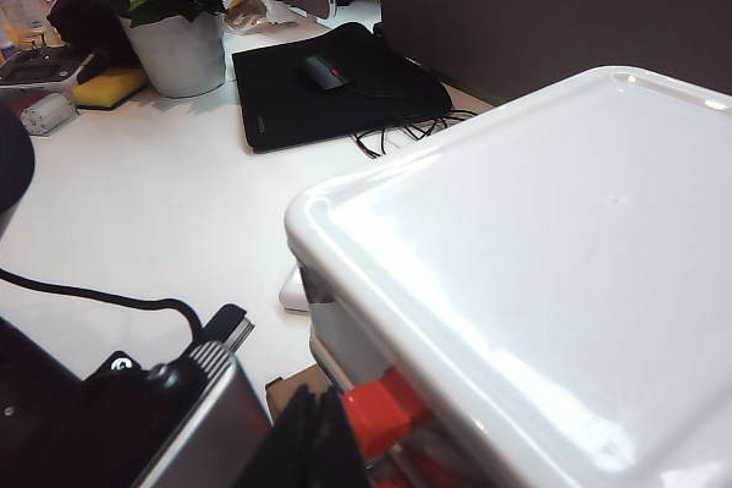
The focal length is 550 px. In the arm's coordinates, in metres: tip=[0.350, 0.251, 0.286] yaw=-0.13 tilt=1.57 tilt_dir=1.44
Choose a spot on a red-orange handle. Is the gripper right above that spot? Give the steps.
Red-orange handle: at (383, 415)
Spot straight below the gripper: (327, 466)
Gap right in the picture: about 0.010 m
Gap up in the picture: about 0.025 m
Picture right, in the arm's axes = (cos(yaw), sin(yaw)) = (cos(-0.13), sin(-0.13)) = (0.992, -0.130)
Picture up, in the arm's axes = (-sin(yaw), cos(yaw)) = (0.130, 0.992)
Move = gap right * picture right + gap up * picture up = 0.010 * (0.992, -0.130) + 0.025 * (0.130, 0.992) = (0.013, 0.024) m
New position = tip + move = (0.350, 0.251) + (0.013, 0.024) = (0.363, 0.275) m
Length of the move = sqrt(0.013^2 + 0.024^2) = 0.027 m
Lined up (within 0.02 m)? 0.027 >= 0.02, so no
